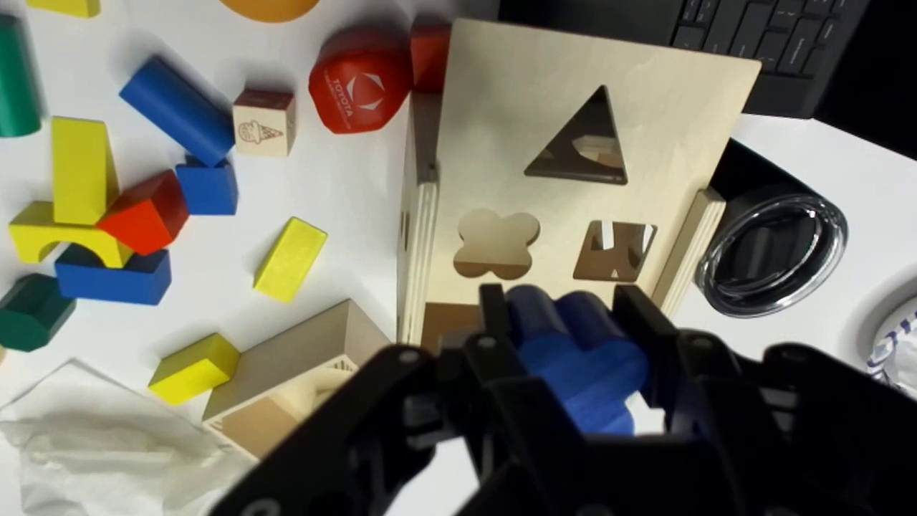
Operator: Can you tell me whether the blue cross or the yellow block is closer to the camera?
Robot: Looks like the blue cross.
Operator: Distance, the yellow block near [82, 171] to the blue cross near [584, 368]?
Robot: The distance is about 33.6 cm.
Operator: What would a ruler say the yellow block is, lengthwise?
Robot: About 6.4 cm.
